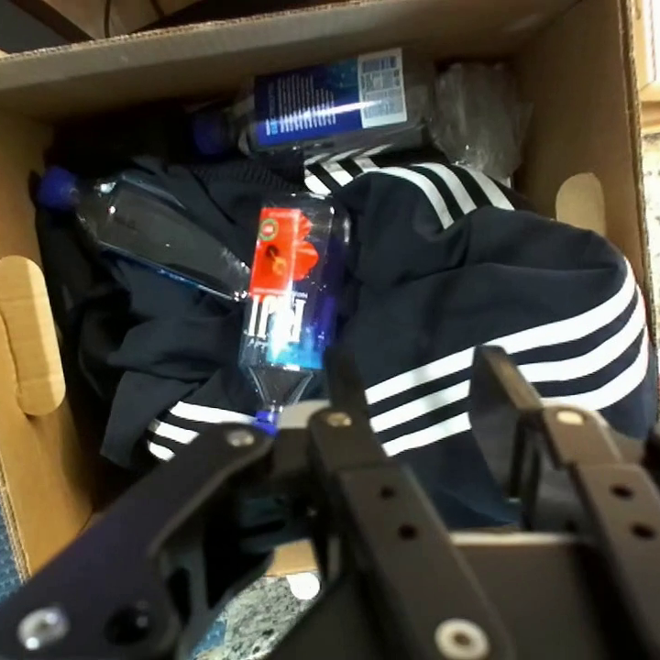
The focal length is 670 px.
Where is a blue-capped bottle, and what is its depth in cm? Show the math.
Position in the image: (302, 241)
Endpoints: (247, 306), (336, 319)
Apparent span = √((336 − 247)² + (319 − 306)²) = 90 px
Real span ≈ 6.6 cm
Depth = focal length × real span / apparent span = 670 × 6.6 / 90 = 49.1 cm
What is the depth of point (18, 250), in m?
0.46
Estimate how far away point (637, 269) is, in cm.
38.3
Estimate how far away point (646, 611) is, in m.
0.07
